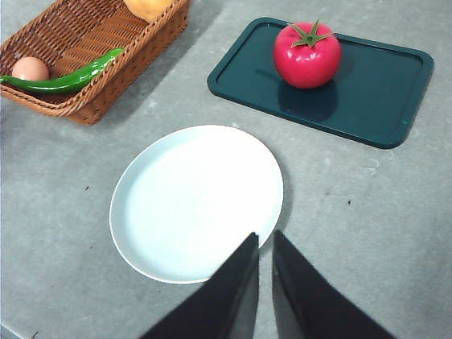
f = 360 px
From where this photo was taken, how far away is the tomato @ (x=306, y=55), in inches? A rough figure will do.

Approximately 17 inches

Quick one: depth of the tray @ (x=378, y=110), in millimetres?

Approximately 435 millimetres

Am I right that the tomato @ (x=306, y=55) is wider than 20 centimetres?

No

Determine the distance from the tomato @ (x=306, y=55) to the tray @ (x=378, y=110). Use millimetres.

Approximately 108 millimetres

